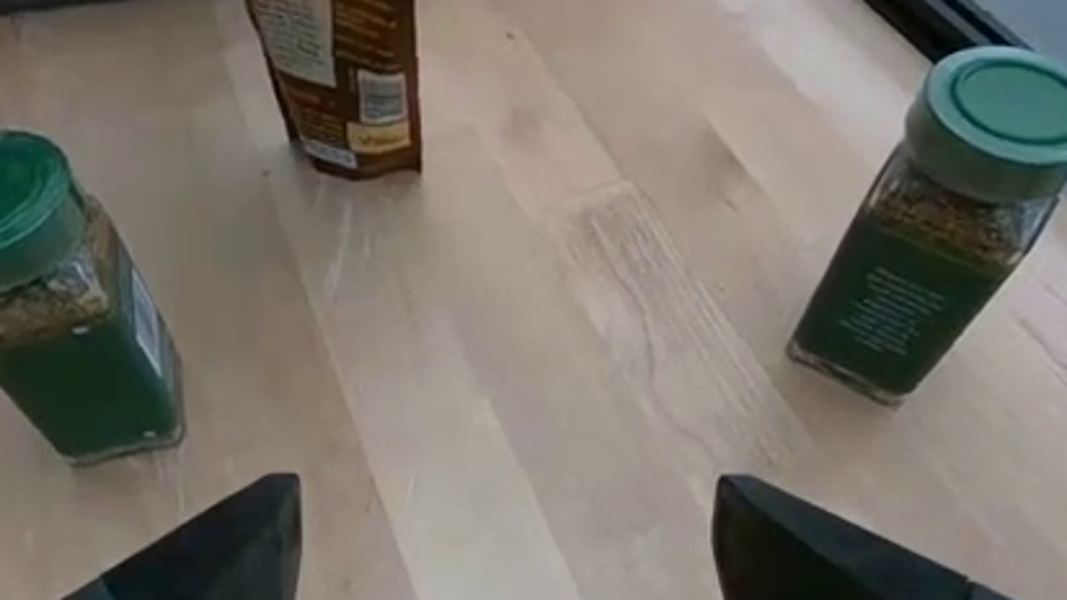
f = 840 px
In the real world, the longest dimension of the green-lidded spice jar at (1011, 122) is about 11.0 cm.
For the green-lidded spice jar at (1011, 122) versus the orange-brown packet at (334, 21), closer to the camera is the green-lidded spice jar.
